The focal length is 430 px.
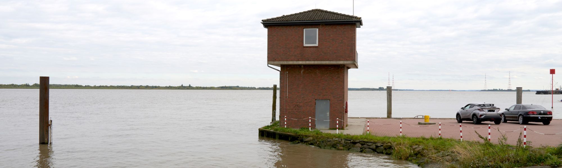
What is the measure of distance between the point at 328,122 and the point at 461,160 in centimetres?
1023

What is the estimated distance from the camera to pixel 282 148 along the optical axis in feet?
69.8

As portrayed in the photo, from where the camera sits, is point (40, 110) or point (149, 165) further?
point (40, 110)

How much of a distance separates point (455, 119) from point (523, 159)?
21.1 m

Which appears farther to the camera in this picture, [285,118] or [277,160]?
[285,118]

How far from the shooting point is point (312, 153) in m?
19.5

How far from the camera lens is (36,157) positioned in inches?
794

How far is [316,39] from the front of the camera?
2283cm

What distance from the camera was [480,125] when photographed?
2638 cm

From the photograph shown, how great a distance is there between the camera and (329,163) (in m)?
17.7

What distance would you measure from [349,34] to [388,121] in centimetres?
946

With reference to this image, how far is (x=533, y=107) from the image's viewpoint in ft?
87.4

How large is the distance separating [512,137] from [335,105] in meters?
8.60

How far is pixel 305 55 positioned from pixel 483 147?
1038 centimetres

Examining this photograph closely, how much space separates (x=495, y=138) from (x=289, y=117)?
10.4 metres

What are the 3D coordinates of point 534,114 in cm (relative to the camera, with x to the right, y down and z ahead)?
(1536, 184, 2586)

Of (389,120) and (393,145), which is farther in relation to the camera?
(389,120)

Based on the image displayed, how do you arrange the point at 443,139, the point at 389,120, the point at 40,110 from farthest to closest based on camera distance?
1. the point at 389,120
2. the point at 40,110
3. the point at 443,139

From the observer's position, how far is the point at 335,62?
22.4 metres

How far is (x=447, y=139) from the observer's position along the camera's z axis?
18.1 m

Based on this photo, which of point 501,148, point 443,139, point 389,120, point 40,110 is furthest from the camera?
point 389,120

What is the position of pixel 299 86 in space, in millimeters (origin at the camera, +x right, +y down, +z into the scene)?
(1023, 148, 23750)

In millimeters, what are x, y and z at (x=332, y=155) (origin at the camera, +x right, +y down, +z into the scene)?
(2290, 3189, 18984)
